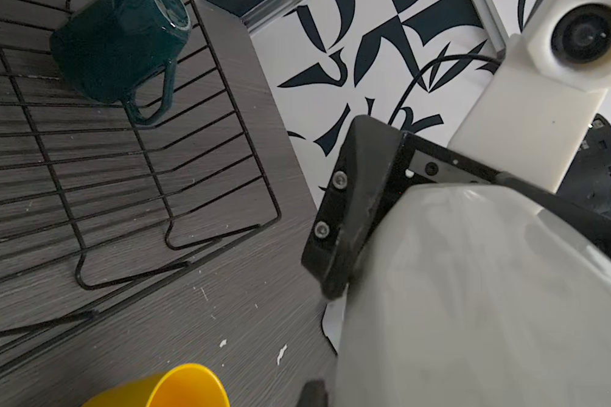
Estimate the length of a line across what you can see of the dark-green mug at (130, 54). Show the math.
Real span ≈ 12.7 cm
Edge pixels: (84, 95), (184, 6)
Apparent span = √((184 - 84)² + (95 - 6)²) = 134 px
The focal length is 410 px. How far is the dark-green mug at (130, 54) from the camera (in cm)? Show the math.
Distance from the camera = focal length × real span / apparent span = 410 × 12.7 / 134 = 38.9 cm
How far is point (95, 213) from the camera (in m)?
0.367
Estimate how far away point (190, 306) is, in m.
0.454
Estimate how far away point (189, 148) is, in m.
0.555
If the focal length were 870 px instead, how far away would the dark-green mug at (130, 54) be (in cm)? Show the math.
Distance from the camera = focal length × real span / apparent span = 870 × 12.7 / 134 = 82.5 cm
